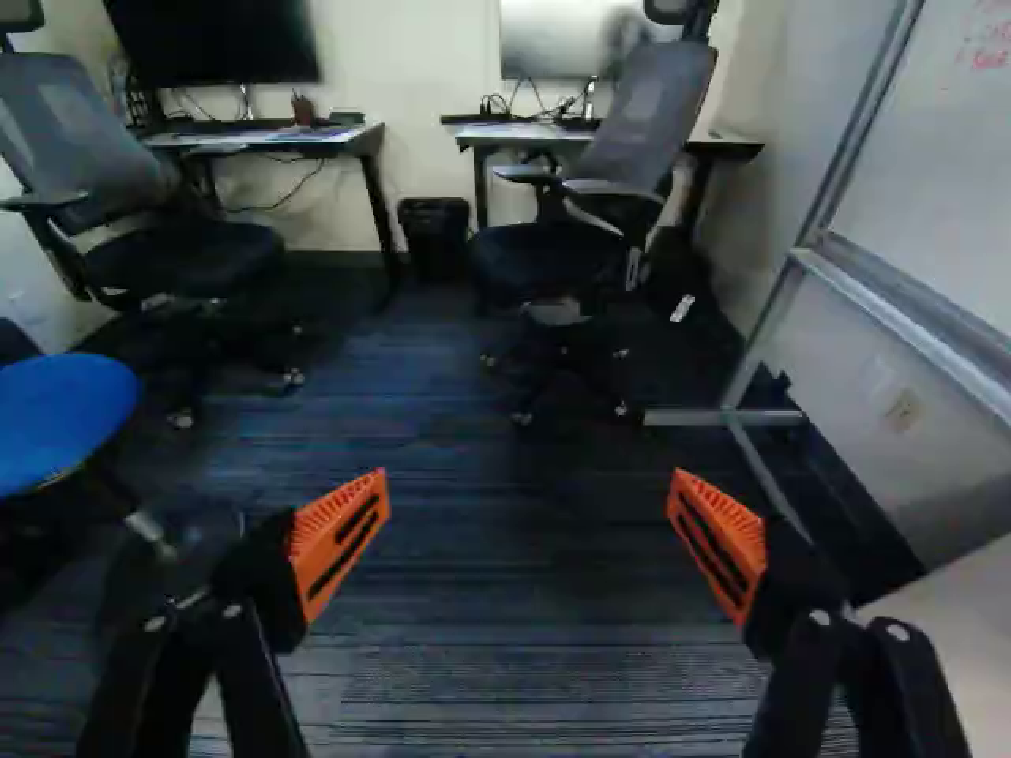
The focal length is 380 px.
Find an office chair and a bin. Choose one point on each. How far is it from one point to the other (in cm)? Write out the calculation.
Office chair: pixel (547, 253), depth ≈ 115.0 cm
Bin: pixel (432, 237), depth ≈ 201.3 cm
Offset across the image ≈ 69.1 cm
Depth offset = 201.3 - 115.0 = 86.3 cm
Distance = sqrt(offset across the image^2 + depth offset^2) = sqrt(69.1^2 + 86.3^2) = 110.6 cm
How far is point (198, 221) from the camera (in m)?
1.331
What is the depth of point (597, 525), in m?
1.062
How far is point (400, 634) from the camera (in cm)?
85.3
